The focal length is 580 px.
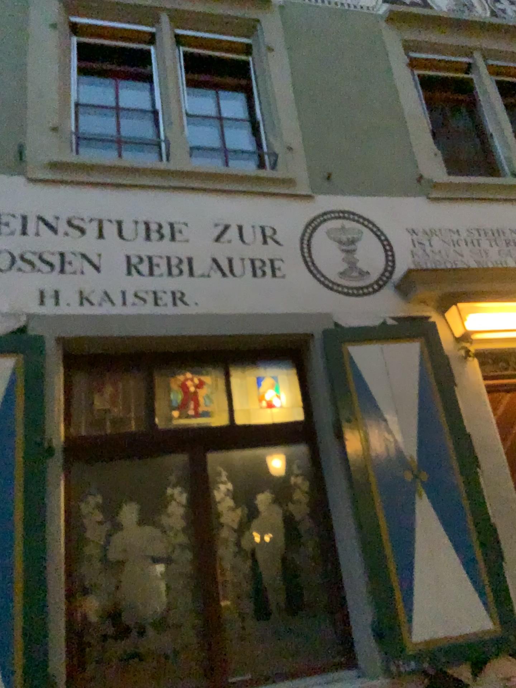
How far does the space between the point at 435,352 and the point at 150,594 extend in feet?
7.24

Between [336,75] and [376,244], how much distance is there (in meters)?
1.59

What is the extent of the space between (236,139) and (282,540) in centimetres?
290

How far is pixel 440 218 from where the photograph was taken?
4281mm

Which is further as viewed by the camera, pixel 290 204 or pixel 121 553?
pixel 290 204

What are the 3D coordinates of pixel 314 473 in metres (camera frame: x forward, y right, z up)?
(3.53, 0.35, -0.83)

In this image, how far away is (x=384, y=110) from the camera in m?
4.61

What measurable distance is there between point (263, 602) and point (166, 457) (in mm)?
962

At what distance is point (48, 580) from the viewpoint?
2713 millimetres

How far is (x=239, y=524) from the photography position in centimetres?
331

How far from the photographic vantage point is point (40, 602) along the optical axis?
2.67 metres

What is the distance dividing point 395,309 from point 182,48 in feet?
8.83

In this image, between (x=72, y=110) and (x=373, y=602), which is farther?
(x=72, y=110)

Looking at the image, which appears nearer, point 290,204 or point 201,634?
point 201,634

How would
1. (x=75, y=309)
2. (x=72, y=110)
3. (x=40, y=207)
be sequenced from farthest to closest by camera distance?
(x=72, y=110), (x=40, y=207), (x=75, y=309)

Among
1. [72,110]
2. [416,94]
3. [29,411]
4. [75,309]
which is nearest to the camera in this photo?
[29,411]

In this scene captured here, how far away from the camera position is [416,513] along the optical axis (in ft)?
10.6

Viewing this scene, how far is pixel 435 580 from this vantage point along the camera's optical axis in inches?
122

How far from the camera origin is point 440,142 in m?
4.67

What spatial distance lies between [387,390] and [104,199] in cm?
214

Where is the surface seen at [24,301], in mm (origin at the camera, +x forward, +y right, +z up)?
(3289, -1326, 204)

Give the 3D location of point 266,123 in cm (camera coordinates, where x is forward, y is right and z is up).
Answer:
(443, 7, 164)

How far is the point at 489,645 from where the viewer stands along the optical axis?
9.91 ft
